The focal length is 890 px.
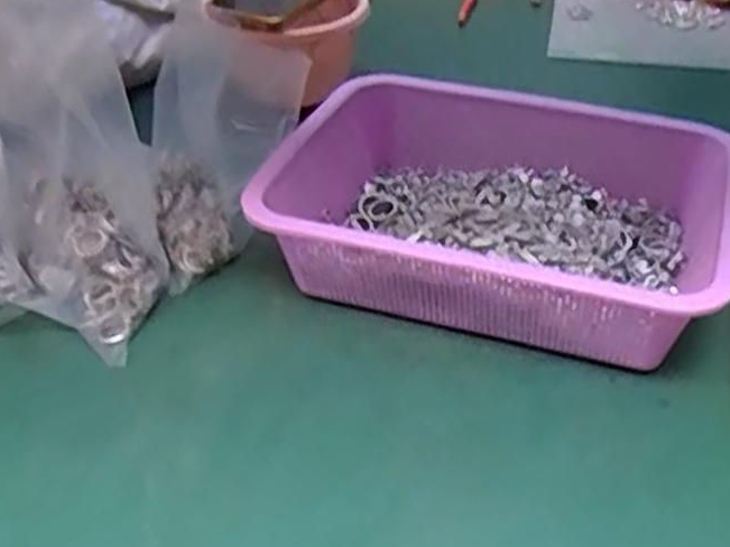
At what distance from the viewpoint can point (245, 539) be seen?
1.475 ft

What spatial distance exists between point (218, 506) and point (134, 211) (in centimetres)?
24.1

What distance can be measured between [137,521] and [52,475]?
0.06m

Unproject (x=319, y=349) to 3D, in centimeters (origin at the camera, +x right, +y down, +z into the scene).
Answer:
(-2.8, 4.7, 55.2)

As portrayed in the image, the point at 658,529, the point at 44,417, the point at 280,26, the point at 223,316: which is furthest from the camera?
the point at 280,26

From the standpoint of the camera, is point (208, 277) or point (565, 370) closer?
point (565, 370)

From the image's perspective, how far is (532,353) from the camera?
0.55m

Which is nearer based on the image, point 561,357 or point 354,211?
point 561,357

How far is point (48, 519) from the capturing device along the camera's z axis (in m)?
0.47

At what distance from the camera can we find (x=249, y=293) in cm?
60.1

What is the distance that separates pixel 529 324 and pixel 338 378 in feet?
0.39

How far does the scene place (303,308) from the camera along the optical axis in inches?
23.19

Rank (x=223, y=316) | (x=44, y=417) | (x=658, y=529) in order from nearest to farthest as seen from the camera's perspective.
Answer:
(x=658, y=529) → (x=44, y=417) → (x=223, y=316)

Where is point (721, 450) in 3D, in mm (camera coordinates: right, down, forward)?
(199, 99, 487)

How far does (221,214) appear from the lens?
640mm

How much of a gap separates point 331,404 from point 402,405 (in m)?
0.04

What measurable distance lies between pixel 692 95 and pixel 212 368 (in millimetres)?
602

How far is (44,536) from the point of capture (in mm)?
460

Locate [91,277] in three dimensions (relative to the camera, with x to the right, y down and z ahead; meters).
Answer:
(-0.180, 0.003, 0.594)

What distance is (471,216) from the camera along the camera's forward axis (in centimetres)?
60.1

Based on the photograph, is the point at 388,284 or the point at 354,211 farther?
the point at 354,211

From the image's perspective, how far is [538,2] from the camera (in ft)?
3.33

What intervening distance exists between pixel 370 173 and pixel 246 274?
13.2cm
